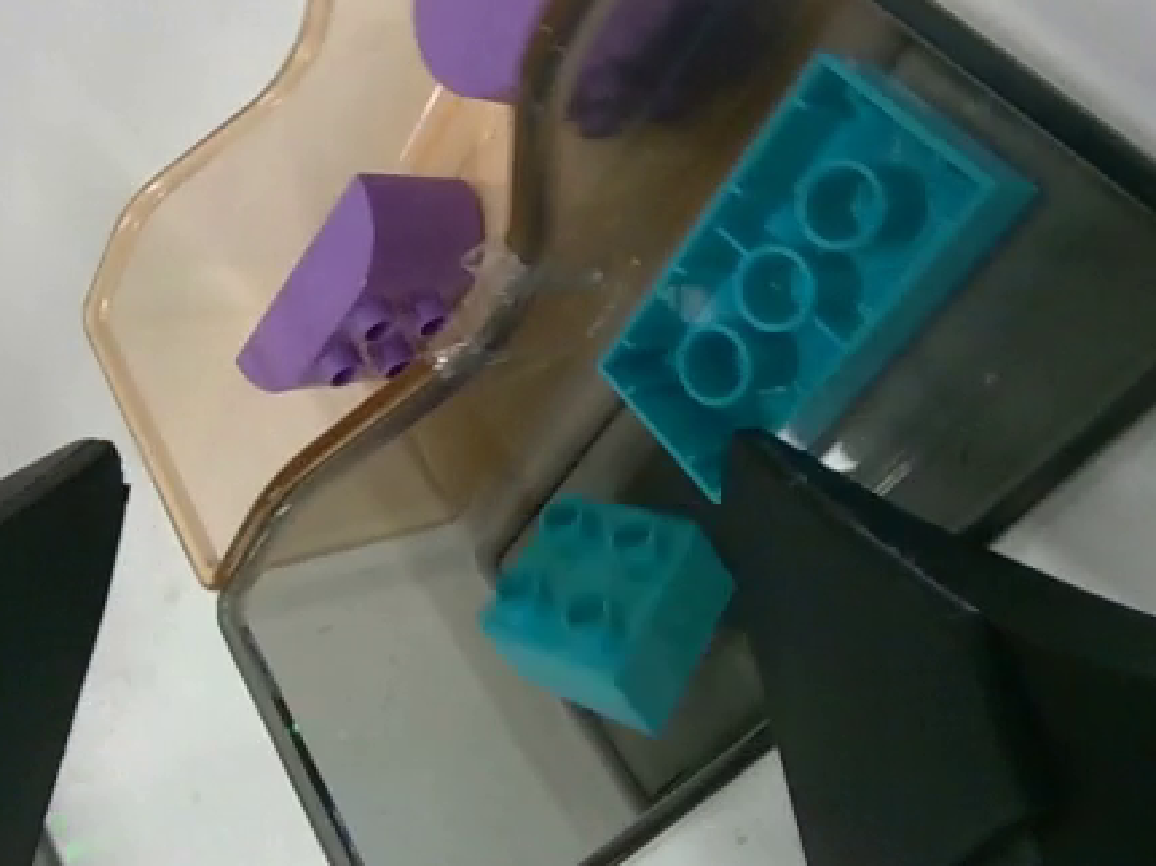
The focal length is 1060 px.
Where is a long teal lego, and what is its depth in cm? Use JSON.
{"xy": [803, 272], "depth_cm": 15.9}
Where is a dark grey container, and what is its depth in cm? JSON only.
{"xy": [374, 741], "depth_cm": 19.1}
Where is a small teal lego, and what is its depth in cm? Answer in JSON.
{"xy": [610, 607], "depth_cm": 17.8}
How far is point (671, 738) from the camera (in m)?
0.20
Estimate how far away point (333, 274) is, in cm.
22.4
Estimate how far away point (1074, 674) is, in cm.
6.5
